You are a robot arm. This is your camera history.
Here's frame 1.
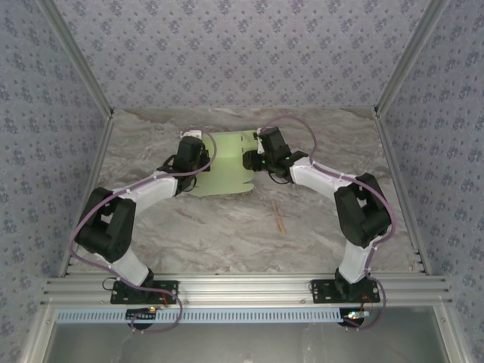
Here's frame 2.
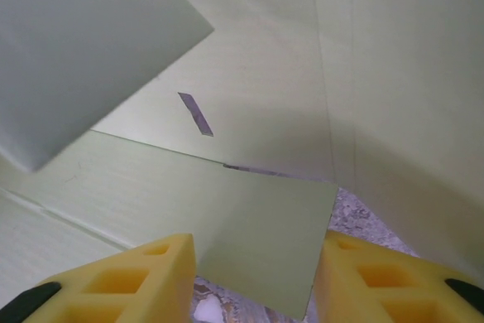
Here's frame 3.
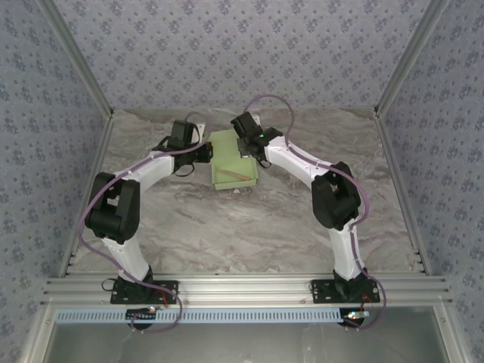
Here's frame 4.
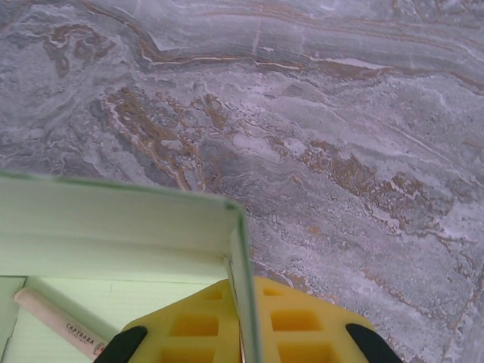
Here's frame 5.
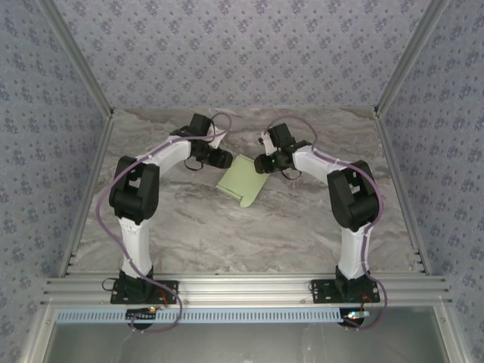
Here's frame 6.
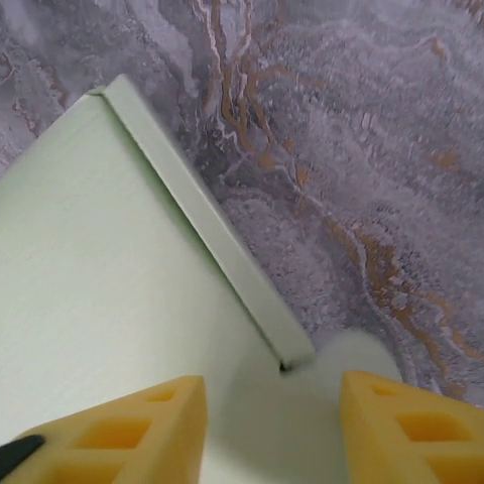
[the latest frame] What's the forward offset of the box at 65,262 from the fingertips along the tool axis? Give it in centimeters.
3.3 centimeters
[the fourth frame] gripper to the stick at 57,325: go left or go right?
left
